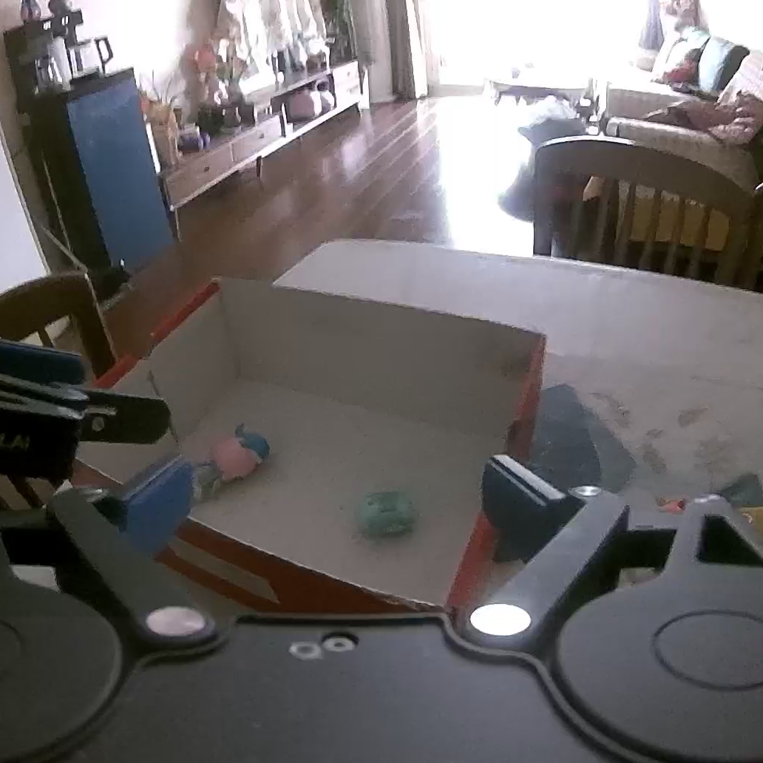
Q1. Find a green round toy and give the pixel. Not visible? Then just say "skip".
A1. (387, 512)

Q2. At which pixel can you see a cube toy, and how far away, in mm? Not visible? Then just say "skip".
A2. skip

